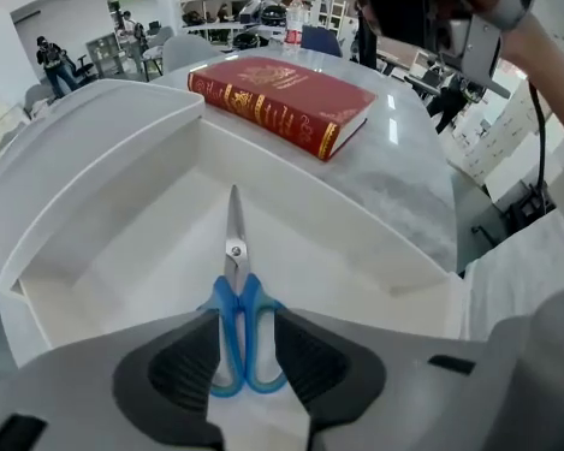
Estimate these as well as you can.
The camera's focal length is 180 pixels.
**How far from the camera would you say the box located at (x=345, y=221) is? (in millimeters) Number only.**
122

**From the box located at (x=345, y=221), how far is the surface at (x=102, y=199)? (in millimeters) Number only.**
160

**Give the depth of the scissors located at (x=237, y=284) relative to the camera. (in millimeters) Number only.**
117

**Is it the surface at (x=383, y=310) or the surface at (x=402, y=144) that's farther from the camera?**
surface at (x=402, y=144)

